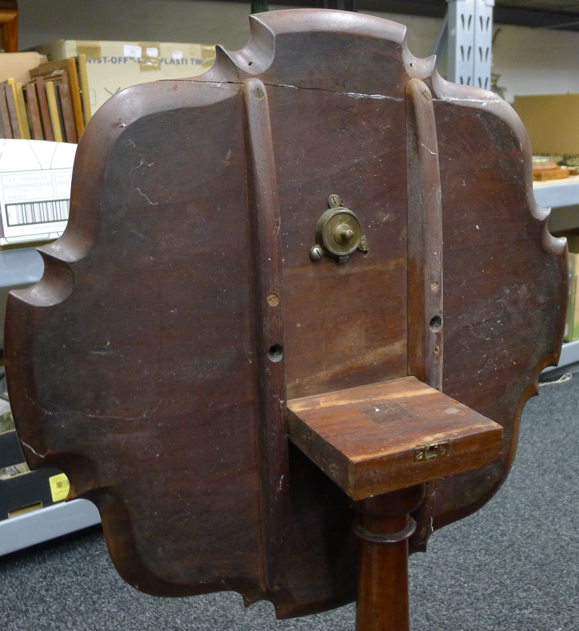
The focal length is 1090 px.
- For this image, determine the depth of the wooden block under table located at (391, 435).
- 43.6in
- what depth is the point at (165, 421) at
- 44.9in
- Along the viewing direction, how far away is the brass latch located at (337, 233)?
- 45.7in
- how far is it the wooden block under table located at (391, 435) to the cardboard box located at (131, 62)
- 49.0in
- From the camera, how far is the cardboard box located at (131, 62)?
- 83.1in
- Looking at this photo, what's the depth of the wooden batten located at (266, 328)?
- 44.7in
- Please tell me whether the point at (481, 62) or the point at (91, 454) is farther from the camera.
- the point at (481, 62)
